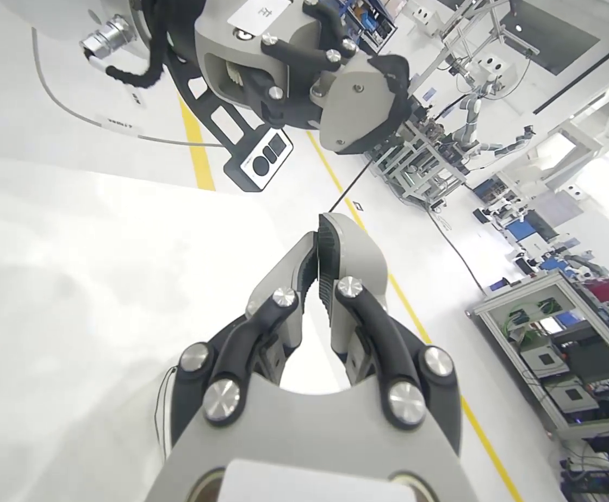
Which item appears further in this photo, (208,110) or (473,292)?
(473,292)

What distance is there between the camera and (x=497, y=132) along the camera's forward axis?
14.454 ft

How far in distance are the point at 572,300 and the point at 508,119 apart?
4.026m

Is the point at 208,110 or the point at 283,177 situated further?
the point at 283,177

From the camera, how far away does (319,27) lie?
0.431 ft

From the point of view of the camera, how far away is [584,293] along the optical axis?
210.6cm

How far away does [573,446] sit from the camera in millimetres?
2195

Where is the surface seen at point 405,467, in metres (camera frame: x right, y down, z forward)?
(0.020, 0.042, 0.050)

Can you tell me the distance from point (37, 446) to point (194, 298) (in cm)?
18.8

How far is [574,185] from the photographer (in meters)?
4.381

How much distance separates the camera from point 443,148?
3.310 metres

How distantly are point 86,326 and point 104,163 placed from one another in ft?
3.949

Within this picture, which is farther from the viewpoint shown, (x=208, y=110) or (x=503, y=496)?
(x=503, y=496)

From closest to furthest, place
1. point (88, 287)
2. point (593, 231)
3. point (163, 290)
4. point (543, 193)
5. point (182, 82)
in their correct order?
point (182, 82)
point (88, 287)
point (163, 290)
point (593, 231)
point (543, 193)

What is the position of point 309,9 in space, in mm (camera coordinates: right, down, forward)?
(3, -140, 127)

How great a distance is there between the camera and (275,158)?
233 mm

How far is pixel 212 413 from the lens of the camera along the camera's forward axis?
0.057m

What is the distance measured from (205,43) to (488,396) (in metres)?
2.813

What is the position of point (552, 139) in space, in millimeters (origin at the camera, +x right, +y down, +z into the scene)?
(5081, -2296, 4511)

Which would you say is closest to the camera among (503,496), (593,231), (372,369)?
(372,369)

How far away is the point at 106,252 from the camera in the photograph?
13.47 inches

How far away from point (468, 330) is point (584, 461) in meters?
1.214

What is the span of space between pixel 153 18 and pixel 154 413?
35.7 centimetres
